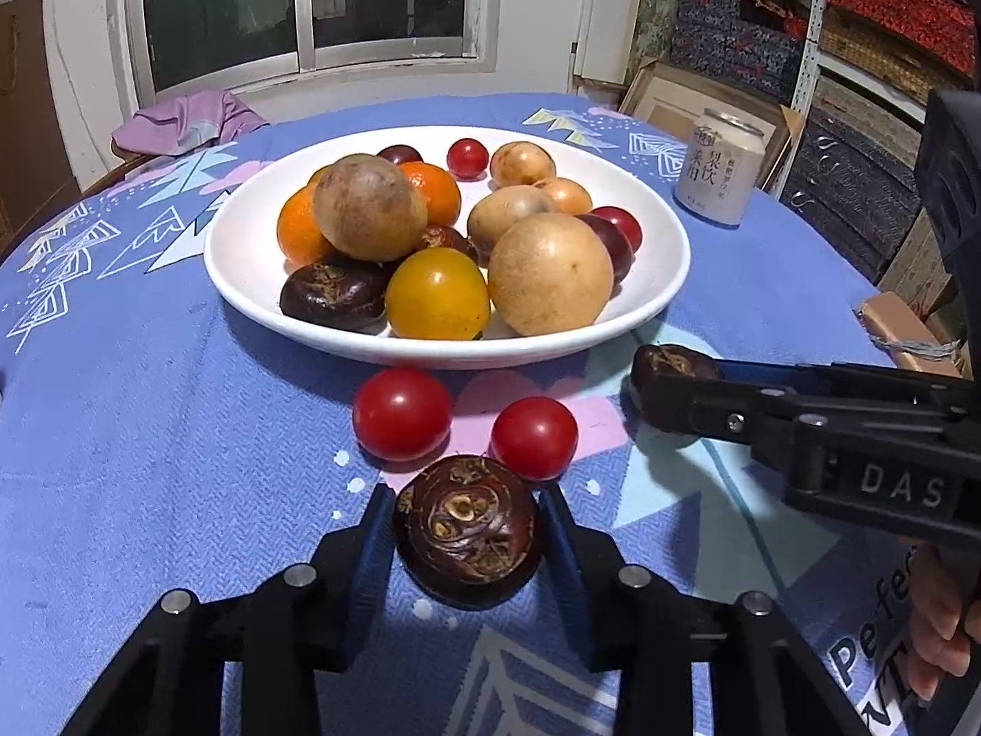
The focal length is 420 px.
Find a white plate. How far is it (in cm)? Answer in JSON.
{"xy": [244, 262], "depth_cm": 18.0}
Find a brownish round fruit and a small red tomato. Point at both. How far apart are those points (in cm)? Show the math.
Brownish round fruit: pixel (367, 206), depth ≈ 13.2 cm
Small red tomato: pixel (401, 412), depth ≈ 12.3 cm
Gap across the image ≈ 7.0 cm
Depth gap = 13.2 - 12.3 = 0.9 cm
Total distance = √(gap across the image² + depth gap²) = √(7.0² + 0.9²) = 7.1 cm
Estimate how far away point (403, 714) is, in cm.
8.9
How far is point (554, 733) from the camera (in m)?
0.085
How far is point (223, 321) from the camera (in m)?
0.183
